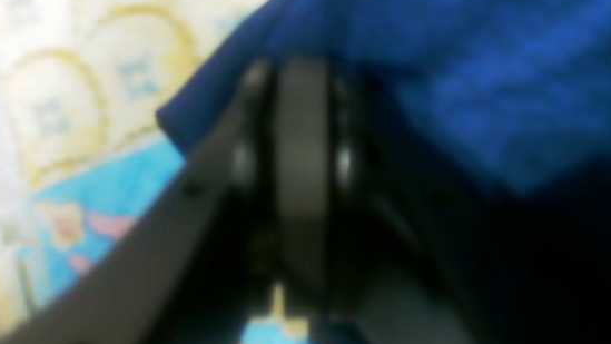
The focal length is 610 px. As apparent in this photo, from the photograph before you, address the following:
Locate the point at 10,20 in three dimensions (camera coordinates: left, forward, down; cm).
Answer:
(7.6, 15.6, -3.9)

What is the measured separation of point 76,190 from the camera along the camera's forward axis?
154mm

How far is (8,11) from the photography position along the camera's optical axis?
15.6 cm

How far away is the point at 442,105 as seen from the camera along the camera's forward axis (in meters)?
0.11

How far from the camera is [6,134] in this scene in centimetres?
16.0

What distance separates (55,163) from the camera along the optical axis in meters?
0.16

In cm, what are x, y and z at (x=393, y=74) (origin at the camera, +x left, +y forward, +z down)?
(-1.6, 11.2, -1.8)

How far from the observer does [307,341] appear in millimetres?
137

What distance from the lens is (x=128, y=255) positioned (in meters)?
0.07

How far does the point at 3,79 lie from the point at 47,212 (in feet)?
0.12

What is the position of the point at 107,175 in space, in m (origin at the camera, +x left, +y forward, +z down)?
(0.048, 0.151, 0.001)

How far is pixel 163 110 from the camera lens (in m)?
0.14

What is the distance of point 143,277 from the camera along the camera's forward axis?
68mm
